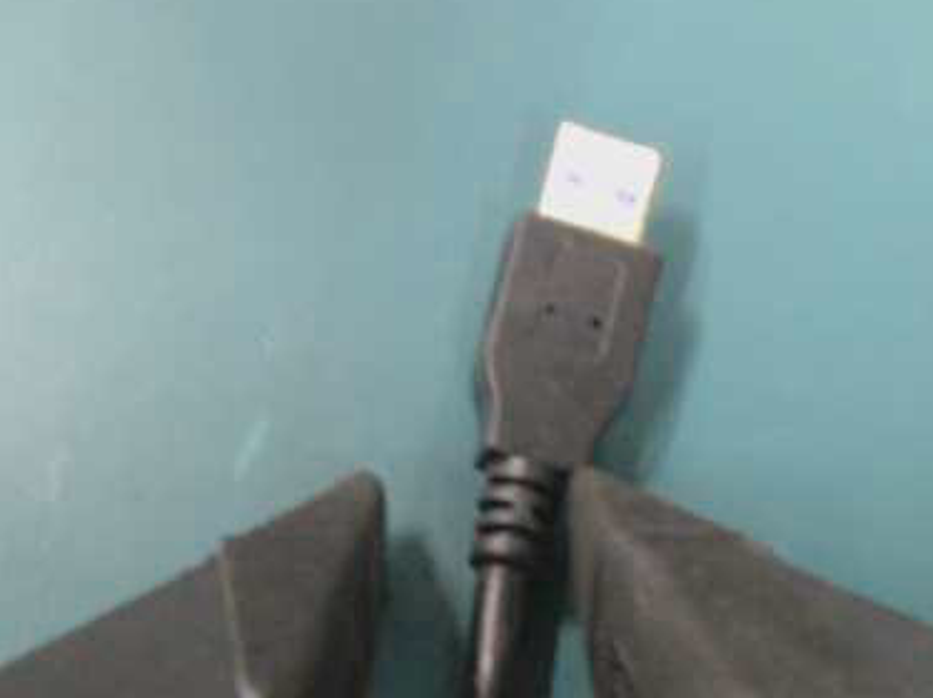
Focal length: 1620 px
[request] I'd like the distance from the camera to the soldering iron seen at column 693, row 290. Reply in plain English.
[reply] I can't tell, because I don't see any soldering iron.
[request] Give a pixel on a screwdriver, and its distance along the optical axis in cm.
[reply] I don't see any screwdriver in this image.
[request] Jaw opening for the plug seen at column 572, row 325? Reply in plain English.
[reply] About 1.2 centimeters.
